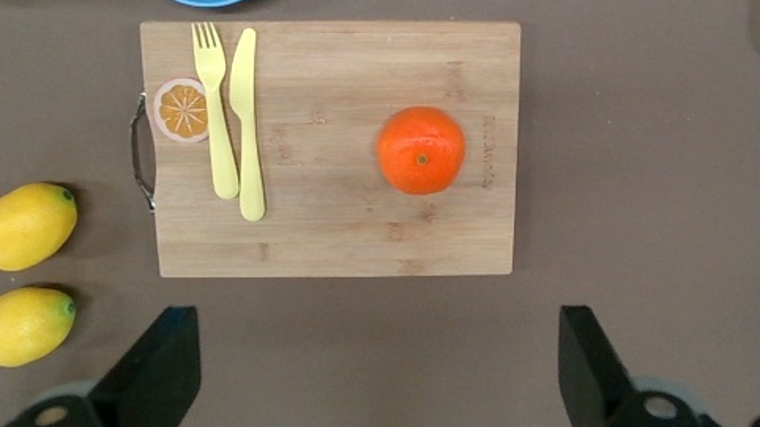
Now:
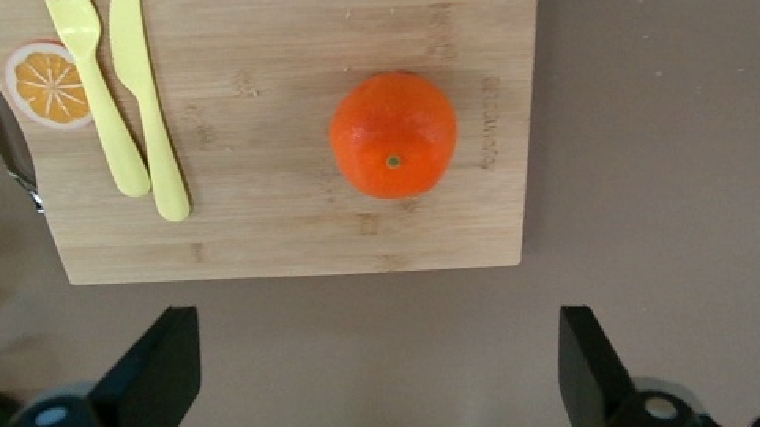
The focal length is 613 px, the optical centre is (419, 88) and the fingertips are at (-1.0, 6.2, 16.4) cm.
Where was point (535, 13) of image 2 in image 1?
[519, 71]
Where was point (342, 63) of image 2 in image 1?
[386, 102]
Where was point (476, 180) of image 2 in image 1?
[478, 197]
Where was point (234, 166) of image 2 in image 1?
[301, 178]
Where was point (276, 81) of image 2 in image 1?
[339, 113]
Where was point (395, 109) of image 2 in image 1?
[424, 124]
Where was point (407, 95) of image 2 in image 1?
[432, 116]
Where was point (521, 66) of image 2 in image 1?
[510, 109]
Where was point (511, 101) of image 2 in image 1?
[503, 135]
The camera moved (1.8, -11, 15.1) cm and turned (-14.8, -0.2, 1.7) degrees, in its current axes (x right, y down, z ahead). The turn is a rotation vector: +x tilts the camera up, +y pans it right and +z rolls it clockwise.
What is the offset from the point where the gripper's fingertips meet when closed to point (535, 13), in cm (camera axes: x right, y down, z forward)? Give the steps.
Match in image 1: (519, 71)
Lens distortion: small
With the camera's turn undone = (519, 71) rotated by (14.8, 0.2, -1.7) degrees = (523, -96)
Shift in y = -96 - 13 = -109 px
Pixels from centre = -96 - 88 = -184 px
Depth = (focal length * move down - pixels from centre * move ahead) / shift = (613 * (-11) - (-184) * 15.1) / (-109) = (-6743 - (-2778.4)) / (-109) = -3964.6 / (-109) = 36.4 cm
Right of the camera = (x - centre x) * depth / focal length = (535 - 419) * 36.4 / 613 = 6.9 cm
Down from the camera = (y - centre y) * depth / focal length = (13 - 88) * 36.4 / 613 = -4.5 cm
From the fingertips = (right, down, depth) - fingertips = (6.9, -4.5, 36.4) - (-1.0, 6.2, 16.4) = (7.9, -10.7, 20.0) cm
Would the fingertips close on that exact spot? no
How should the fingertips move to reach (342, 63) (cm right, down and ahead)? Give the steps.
Match in image 1: (386, 102)
Lens distortion: small
With the camera's turn undone = (386, 102) rotated by (14.8, 0.2, -1.7) degrees = (385, -58)
Shift in y = -58 - 63 = -121 px
Pixels from centre = -58 - 88 = -146 px
Depth = (focal length * move down - pixels from centre * move ahead) / shift = (613 * (-11) - (-146) * 15.1) / (-121) = (-6743 - (-2204.6)) / (-121) = -4538.4 / (-121) = 37.5 cm
Right of the camera = (x - centre x) * depth / focal length = (342 - 419) * 37.5 / 613 = -4.7 cm
Down from the camera = (y - centre y) * depth / focal length = (63 - 88) * 37.5 / 613 = -1.5 cm
From the fingertips = (right, down, depth) - fingertips = (-4.7, -1.5, 37.5) - (-1.0, 6.2, 16.4) = (-3.7, -7.7, 21.1) cm
Would the fingertips close on that exact spot? no
